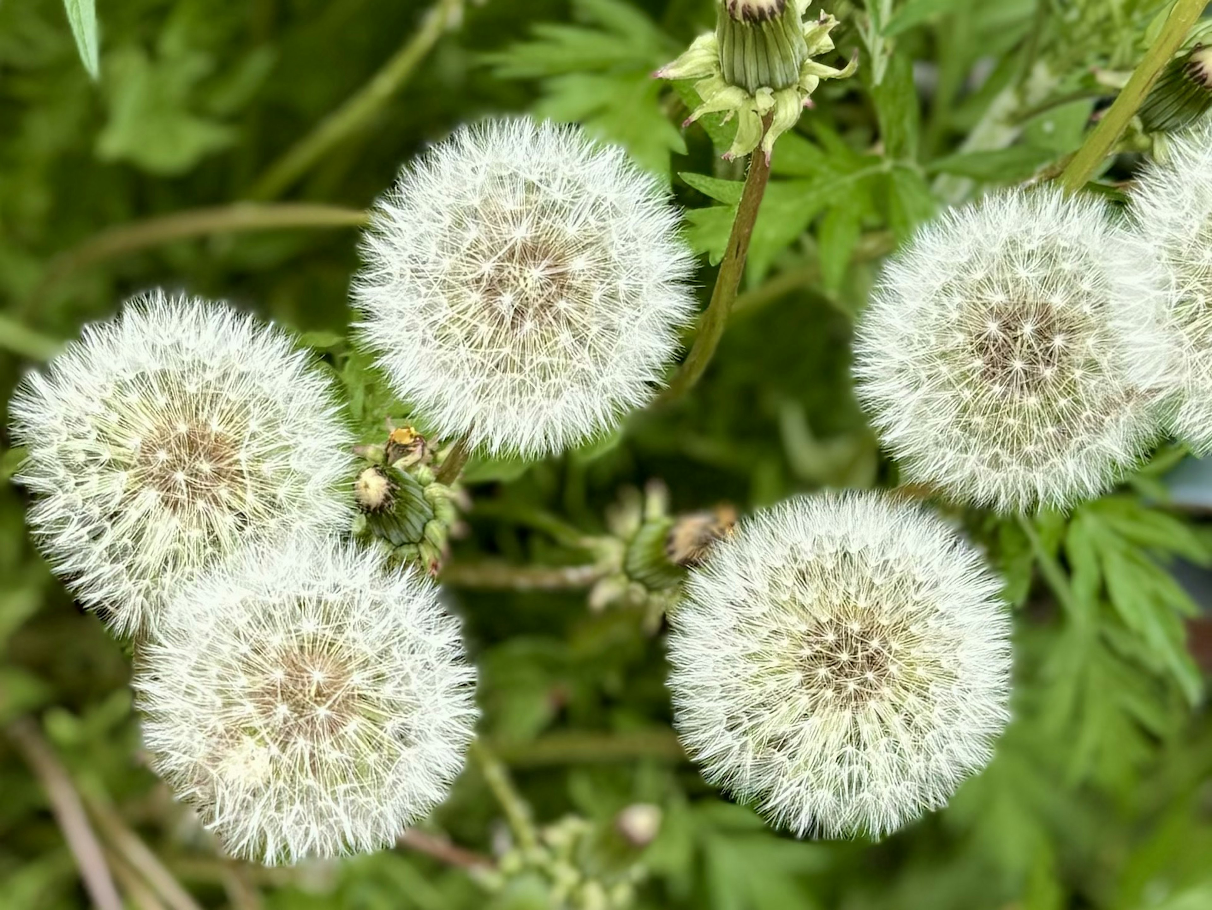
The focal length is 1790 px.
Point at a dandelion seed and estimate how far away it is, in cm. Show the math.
Pixel: (841, 663)
Opposite edges: (681, 738), (996, 592)
Size in the image = √((996 − 681)² + (738 − 592)²) = 347 px
Physical size ≈ 4.5 cm
Depth = focal length × physical size / size in the image = 1790 × 4.5 / 347 = 23.2 cm
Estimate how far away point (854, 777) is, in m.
0.229
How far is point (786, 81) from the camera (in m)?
0.222
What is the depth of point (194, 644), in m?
0.225
